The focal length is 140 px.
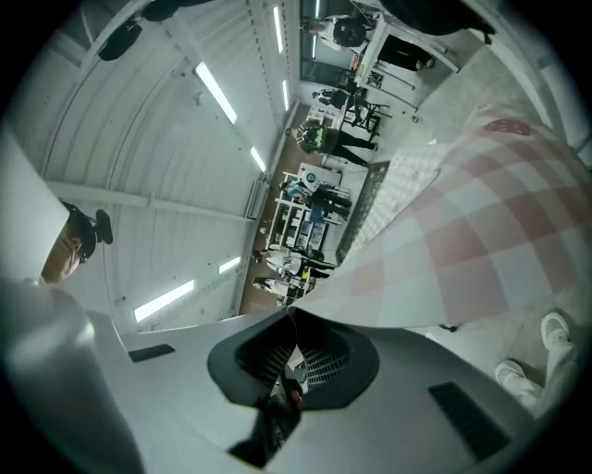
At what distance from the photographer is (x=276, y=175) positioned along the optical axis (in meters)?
3.39

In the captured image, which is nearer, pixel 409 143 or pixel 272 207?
pixel 409 143

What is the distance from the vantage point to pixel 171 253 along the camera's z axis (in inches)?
64.58

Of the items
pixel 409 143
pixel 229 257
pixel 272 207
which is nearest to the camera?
pixel 409 143

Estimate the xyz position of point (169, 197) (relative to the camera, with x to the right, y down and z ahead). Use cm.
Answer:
(-166.6, -50.9, 142.1)

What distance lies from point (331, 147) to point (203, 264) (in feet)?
9.65

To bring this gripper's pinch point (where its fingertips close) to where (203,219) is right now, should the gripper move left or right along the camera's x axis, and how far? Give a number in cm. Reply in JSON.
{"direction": "left", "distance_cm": 150.4}

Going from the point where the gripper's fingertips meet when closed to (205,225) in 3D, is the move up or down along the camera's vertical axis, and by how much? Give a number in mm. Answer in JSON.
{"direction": "up", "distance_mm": 237}

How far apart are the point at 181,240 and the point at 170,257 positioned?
0.31m

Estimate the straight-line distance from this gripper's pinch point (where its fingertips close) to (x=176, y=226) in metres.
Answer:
2.28

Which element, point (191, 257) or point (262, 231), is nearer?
point (191, 257)

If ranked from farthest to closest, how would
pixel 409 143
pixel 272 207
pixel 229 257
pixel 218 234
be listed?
pixel 272 207
pixel 229 257
pixel 218 234
pixel 409 143

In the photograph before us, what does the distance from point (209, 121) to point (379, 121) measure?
2737 millimetres

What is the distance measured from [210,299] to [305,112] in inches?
206.31

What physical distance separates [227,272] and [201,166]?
2.29 m

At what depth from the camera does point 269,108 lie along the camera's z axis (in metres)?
2.24

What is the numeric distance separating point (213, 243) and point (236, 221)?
0.66 meters

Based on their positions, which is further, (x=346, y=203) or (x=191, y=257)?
(x=346, y=203)

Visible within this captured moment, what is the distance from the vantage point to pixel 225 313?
322.5 cm

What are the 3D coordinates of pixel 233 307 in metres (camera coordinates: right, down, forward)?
(-1.803, 2.041, 3.534)

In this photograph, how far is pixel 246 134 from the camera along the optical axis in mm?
2117

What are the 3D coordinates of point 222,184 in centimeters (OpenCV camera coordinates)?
(-126.6, -88.3, 213.7)

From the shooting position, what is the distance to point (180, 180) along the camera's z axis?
1482 millimetres

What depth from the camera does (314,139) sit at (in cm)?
183.2

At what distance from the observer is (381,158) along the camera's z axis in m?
1.66

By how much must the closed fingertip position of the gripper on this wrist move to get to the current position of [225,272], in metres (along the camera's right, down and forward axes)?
(-1.624, 0.775, 2.822)

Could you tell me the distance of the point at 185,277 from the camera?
6.415ft
